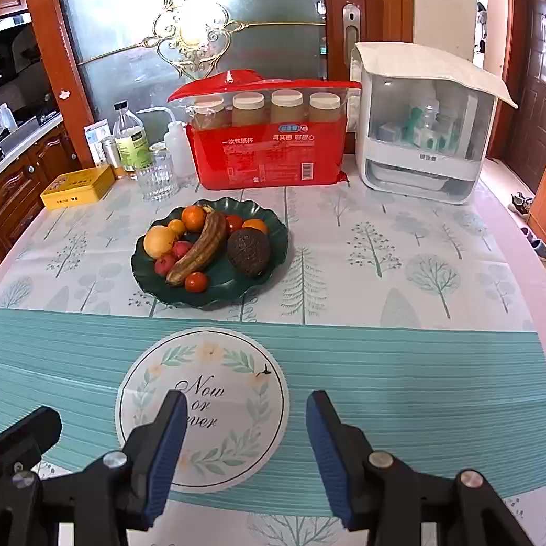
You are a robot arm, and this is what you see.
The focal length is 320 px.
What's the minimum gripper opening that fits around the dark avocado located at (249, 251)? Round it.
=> Roughly 6 centimeters
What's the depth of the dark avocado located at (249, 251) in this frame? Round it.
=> Roughly 42 centimeters
